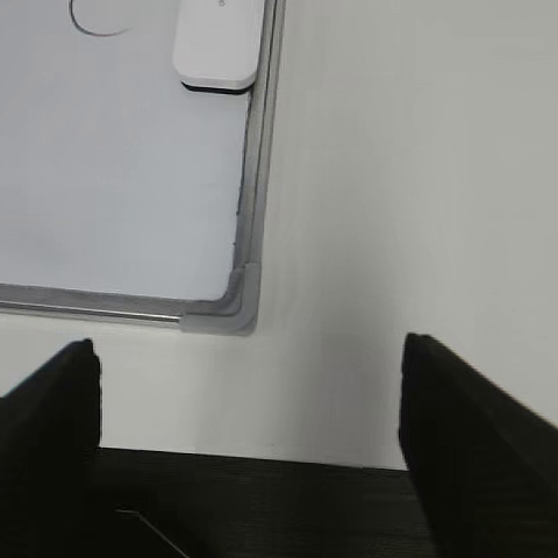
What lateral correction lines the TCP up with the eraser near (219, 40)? 1.5 centimetres left
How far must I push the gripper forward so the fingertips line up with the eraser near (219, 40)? 35.0 centimetres
